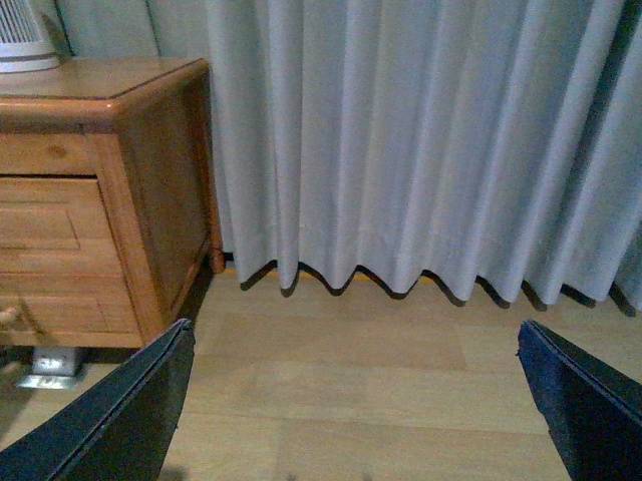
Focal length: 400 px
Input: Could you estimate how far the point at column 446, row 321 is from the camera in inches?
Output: 35.1
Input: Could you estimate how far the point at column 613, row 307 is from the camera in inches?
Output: 36.7
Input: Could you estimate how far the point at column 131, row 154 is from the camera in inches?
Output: 20.2
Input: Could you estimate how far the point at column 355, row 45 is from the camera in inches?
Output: 26.1
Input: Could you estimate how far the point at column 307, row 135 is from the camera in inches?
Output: 30.9
